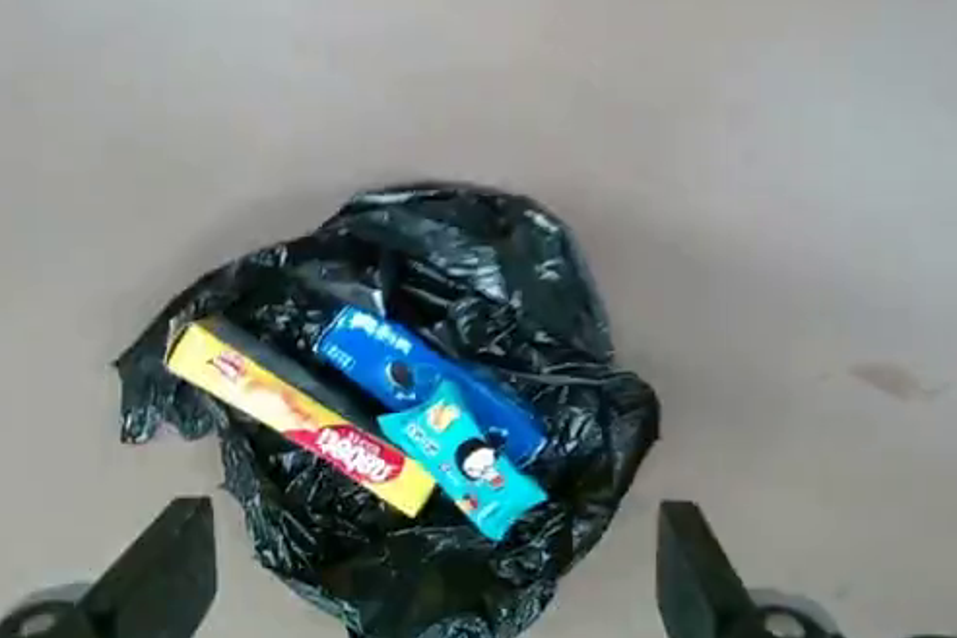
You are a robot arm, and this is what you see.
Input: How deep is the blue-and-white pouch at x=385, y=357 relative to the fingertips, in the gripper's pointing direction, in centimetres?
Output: 37.5 centimetres from the fingertips.
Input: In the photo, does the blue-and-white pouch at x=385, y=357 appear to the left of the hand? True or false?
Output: true
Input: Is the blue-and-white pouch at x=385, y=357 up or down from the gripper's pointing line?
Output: Move down.
